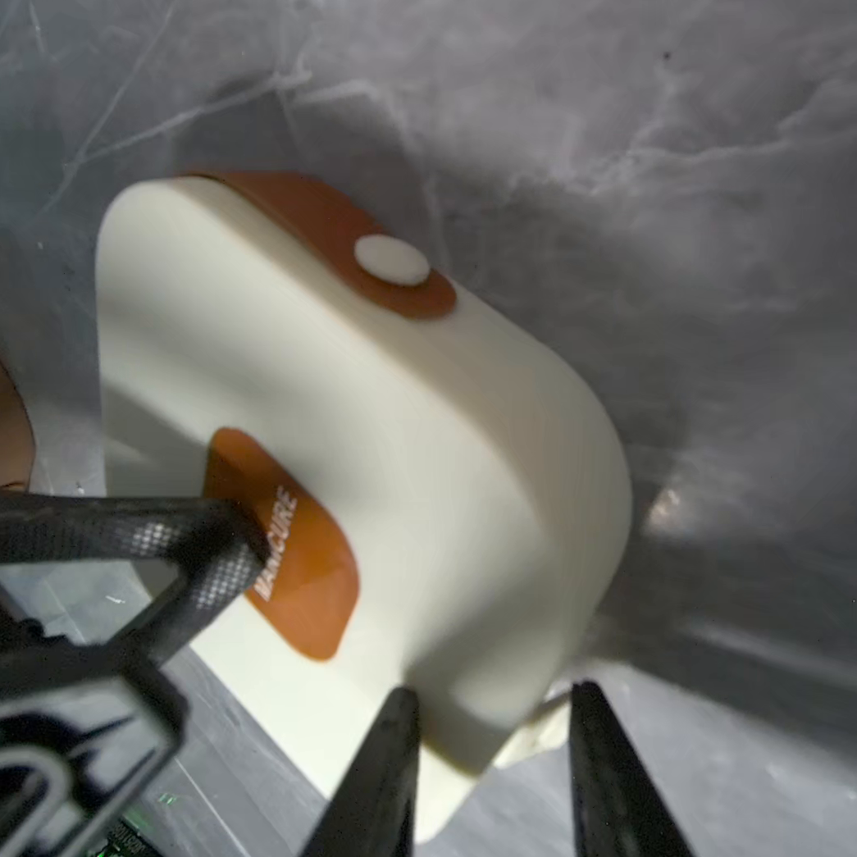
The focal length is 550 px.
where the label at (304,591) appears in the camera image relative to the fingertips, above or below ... above
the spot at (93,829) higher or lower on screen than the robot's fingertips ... lower
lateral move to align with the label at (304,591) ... 3 centimeters to the left
